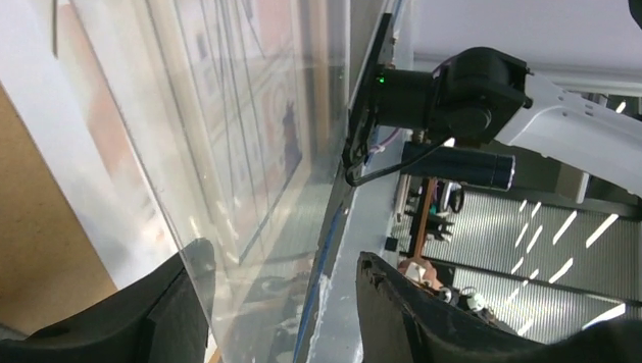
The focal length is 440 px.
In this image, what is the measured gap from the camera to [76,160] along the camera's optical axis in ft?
0.392

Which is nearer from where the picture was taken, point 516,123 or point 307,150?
point 307,150

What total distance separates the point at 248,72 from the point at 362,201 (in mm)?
384

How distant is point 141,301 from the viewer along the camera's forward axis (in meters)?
0.088

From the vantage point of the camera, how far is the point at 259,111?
227 millimetres

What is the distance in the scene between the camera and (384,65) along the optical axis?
0.495 meters

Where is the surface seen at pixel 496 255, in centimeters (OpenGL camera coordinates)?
(151.0, -64.3, -386.7)

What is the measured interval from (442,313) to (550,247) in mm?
4299

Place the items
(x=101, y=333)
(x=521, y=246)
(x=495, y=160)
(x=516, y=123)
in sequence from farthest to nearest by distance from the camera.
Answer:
(x=521, y=246) > (x=495, y=160) > (x=516, y=123) > (x=101, y=333)

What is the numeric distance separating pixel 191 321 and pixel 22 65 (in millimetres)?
73

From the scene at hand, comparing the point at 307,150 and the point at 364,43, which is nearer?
the point at 307,150

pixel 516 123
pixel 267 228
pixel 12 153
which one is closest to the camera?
pixel 12 153

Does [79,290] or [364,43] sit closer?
[79,290]

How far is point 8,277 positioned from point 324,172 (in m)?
0.284

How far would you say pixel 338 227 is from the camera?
0.466 metres

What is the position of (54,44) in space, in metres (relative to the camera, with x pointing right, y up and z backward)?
(-0.067, 0.034, -0.107)

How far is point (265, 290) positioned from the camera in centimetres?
28.3

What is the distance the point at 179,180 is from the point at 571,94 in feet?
1.351

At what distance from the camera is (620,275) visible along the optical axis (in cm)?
372.5

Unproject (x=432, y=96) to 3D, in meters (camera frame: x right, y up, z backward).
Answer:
(0.113, 0.086, -0.461)

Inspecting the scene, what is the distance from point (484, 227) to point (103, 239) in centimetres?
417.2

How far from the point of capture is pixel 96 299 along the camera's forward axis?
0.446 ft

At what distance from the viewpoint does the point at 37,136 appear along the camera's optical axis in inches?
4.20
